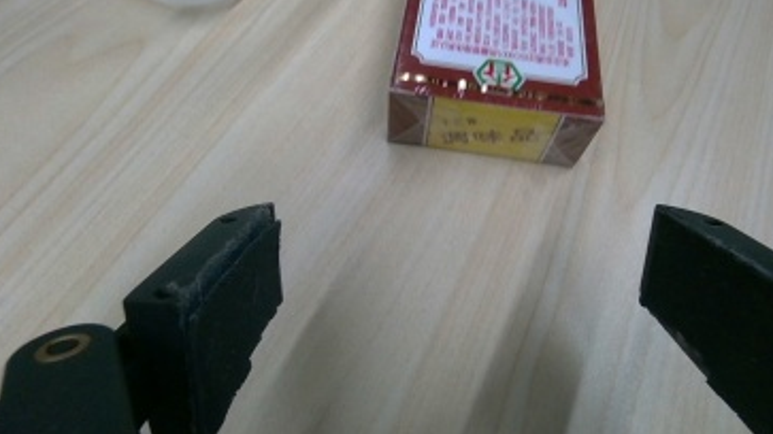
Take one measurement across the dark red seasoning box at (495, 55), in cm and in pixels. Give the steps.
Actual span ≈ 5.8 cm
Endpoints: (397, 55), (597, 55)
Span in the image = 597 − 397 = 200 px
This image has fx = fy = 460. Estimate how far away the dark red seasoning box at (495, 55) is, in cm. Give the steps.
Depth = focal length × actual span / span in the image = 460 × 5.8 / 200 = 13.3 cm
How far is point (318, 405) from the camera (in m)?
0.108
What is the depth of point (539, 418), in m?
0.110
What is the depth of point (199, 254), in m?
0.072
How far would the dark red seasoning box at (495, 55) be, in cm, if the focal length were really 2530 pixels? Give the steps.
Depth = focal length × actual span / span in the image = 2530 × 5.8 / 200 = 73.4 cm
